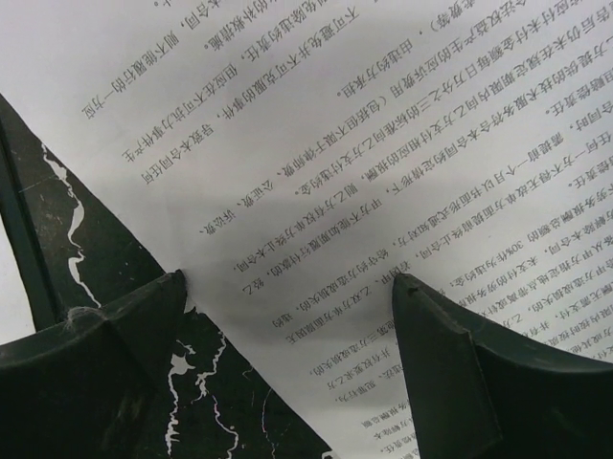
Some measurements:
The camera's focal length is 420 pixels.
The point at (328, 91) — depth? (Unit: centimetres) 13.1cm
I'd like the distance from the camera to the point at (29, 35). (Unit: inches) 4.9in
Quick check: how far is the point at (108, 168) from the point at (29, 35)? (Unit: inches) 1.8in
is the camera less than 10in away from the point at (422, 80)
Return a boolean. True
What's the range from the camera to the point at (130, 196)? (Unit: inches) 5.6in
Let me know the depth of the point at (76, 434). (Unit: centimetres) 7.6cm
